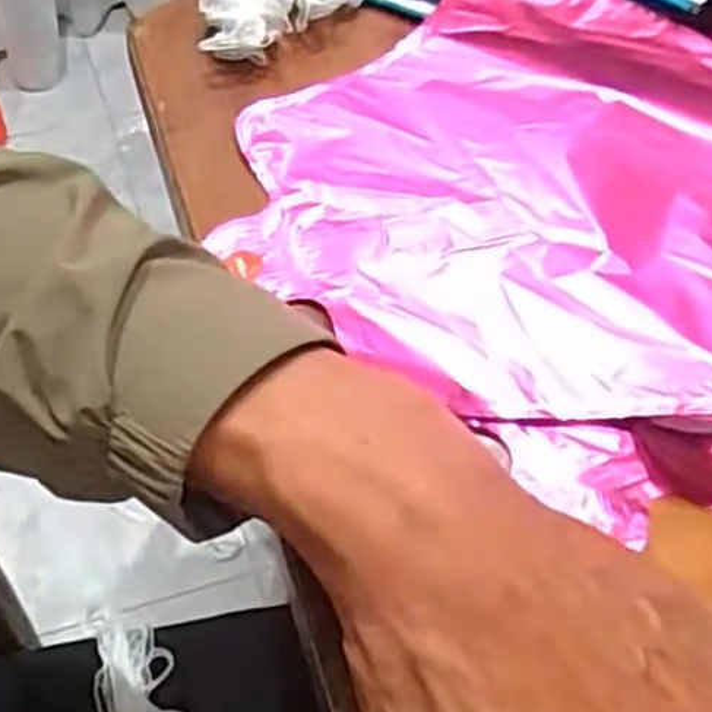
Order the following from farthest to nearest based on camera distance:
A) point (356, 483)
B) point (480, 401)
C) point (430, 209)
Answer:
point (430, 209) → point (480, 401) → point (356, 483)

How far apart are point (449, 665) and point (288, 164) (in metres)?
0.221

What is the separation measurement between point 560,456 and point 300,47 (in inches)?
8.81

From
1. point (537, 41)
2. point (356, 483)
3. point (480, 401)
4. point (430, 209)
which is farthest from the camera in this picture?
point (537, 41)

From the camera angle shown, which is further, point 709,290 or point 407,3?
point 407,3

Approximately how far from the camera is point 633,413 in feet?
1.112

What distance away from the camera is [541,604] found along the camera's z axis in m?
0.244

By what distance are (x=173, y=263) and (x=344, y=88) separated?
174 mm

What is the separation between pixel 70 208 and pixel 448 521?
13.9 centimetres

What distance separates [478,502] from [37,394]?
12.0 cm

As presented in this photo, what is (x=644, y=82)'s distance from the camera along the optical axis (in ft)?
1.387

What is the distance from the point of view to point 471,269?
1.215 feet

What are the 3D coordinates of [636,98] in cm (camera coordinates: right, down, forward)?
(12.0, -11.2, 42.0)

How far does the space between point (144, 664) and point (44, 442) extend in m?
0.316

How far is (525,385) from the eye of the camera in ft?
1.131

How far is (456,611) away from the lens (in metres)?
0.239

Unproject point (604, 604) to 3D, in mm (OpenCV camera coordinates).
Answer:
(60, 60, 257)

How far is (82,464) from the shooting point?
271 mm

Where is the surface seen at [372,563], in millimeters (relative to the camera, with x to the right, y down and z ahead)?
(3, 49, 243)

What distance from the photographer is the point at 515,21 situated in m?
0.440

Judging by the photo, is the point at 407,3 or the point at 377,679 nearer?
the point at 377,679

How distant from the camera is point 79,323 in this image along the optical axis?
10.18 inches

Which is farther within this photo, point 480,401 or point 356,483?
point 480,401
